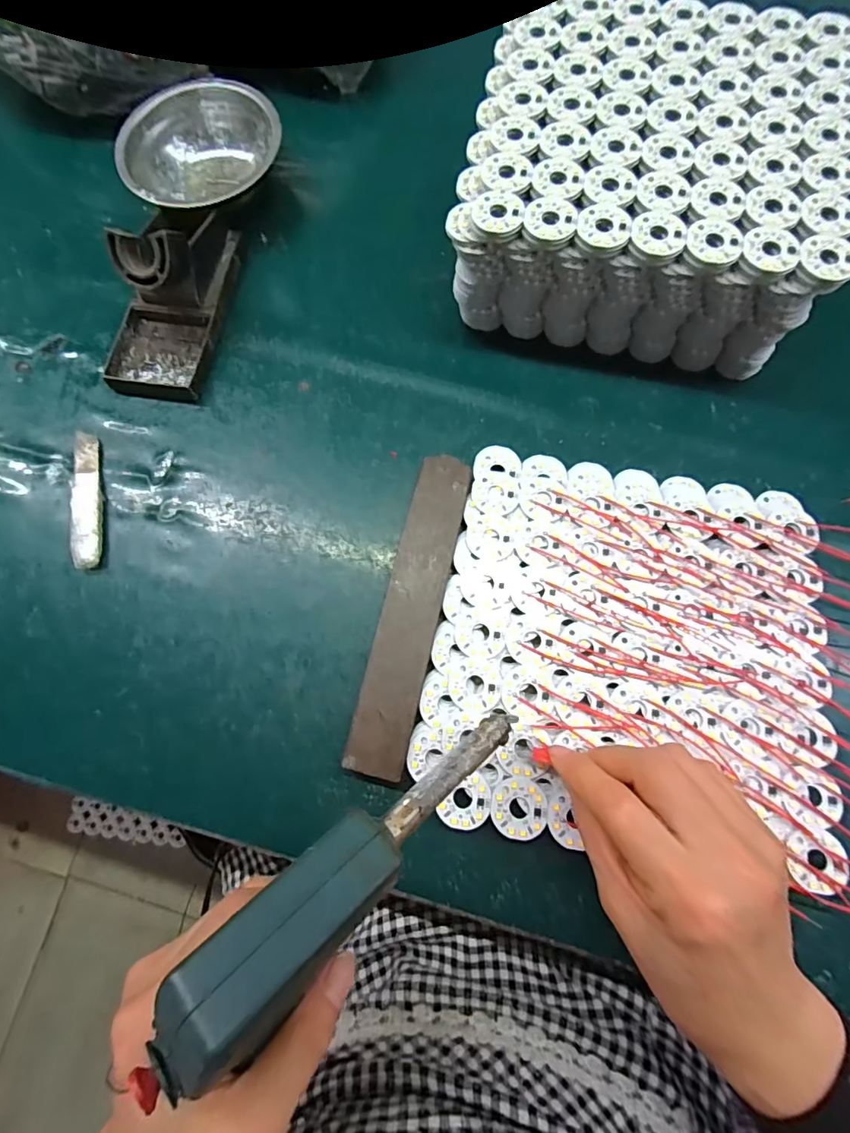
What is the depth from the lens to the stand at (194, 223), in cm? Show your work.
Opposite edges: (221, 78), (116, 391)
Real span across the view: about 25.5 cm
Span in pixels = sqrt((221 - 116)^2 + (391 - 78)^2) = 330 px
Focal length: about 490 px
Depth = focal length * real span / span in pixels = 490 * 25.5 / 330 = 37.9 cm
